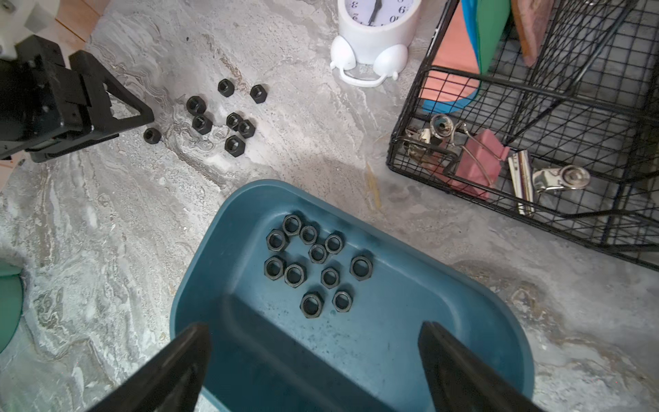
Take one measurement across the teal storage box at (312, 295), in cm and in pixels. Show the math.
Physical size ~ 23.8 cm
Edge pixels: (175, 295), (496, 295)
Apparent size = 496 - 175 = 321 px
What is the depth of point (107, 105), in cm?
20.3
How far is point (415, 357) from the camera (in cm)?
20.6
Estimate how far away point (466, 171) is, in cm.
20.8
